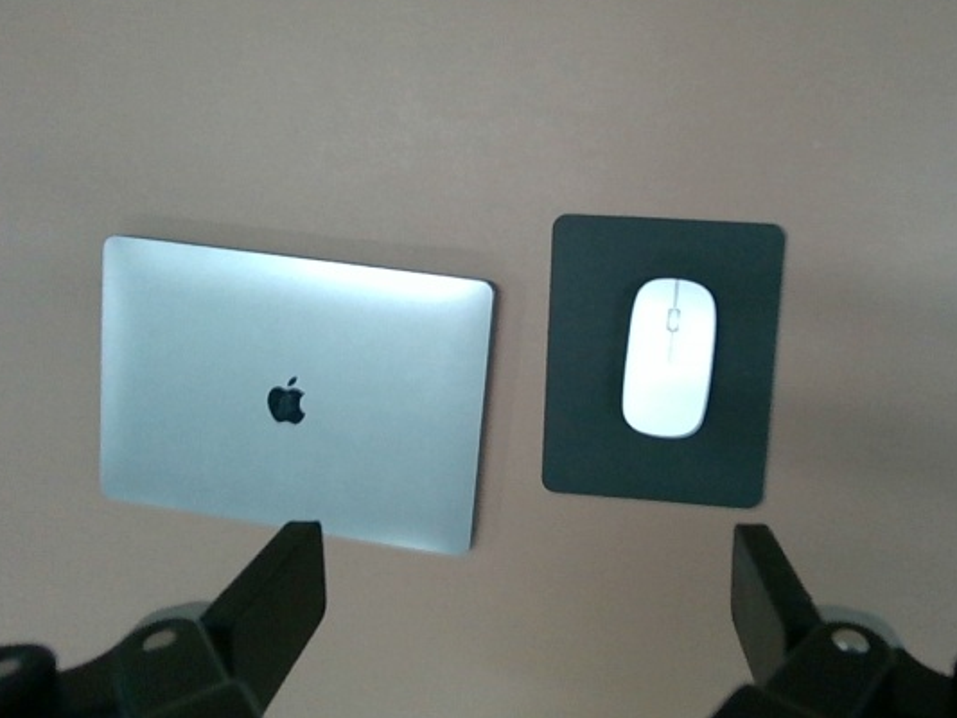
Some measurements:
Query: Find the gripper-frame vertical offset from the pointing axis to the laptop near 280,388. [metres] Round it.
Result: You'd move 0.04 metres down.
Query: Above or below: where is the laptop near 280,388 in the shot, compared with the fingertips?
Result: The laptop near 280,388 appears above the fingertips in the shot.
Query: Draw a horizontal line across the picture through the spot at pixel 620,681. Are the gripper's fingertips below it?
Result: No.
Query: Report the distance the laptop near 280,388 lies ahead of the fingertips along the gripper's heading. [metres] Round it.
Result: Still 0.36 metres.
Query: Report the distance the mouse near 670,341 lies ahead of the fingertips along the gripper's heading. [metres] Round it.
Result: Still 0.33 metres.
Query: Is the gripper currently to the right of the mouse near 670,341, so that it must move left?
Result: no
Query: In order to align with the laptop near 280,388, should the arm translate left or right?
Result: I'm going with left.
